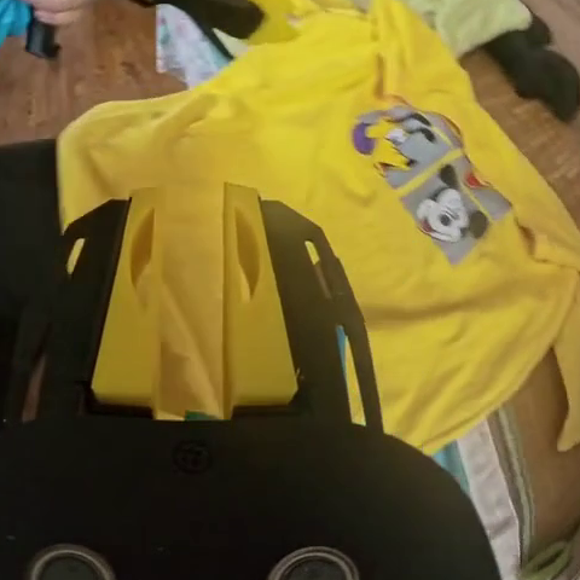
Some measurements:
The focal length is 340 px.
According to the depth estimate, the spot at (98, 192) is twenty-six centimetres from the camera.
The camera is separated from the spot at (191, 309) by twenty-nine centimetres.
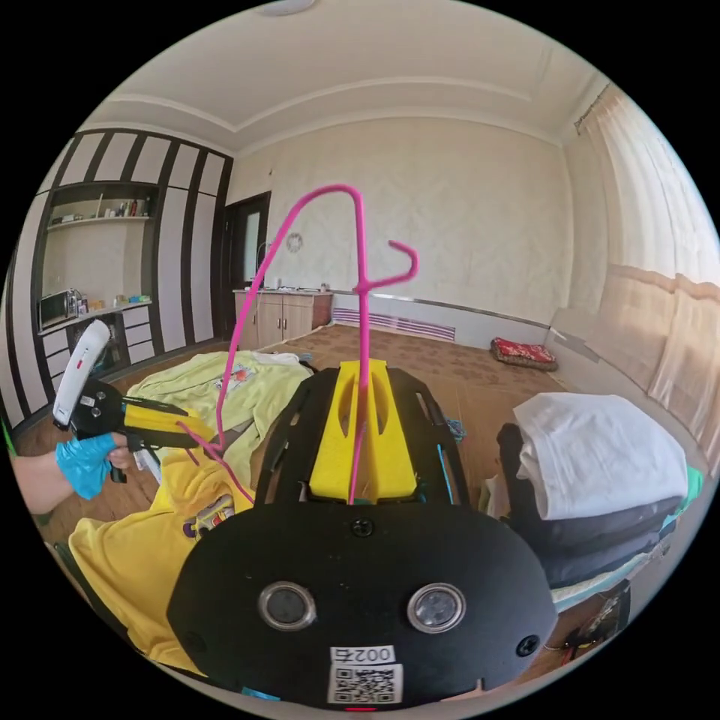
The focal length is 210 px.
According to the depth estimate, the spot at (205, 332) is two hundred eighty-two centimetres from the camera.
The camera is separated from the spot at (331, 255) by two hundred twenty-one centimetres.
